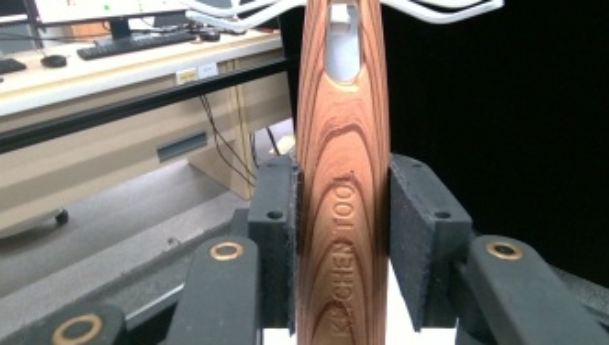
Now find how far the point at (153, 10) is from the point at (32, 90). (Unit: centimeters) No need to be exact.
69cm
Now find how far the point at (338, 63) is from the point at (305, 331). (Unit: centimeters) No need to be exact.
7cm
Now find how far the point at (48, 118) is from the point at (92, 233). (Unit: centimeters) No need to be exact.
72cm
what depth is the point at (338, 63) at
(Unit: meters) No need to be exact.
0.09m
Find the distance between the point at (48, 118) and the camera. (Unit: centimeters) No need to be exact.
120cm
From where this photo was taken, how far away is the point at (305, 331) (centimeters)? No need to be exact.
11cm
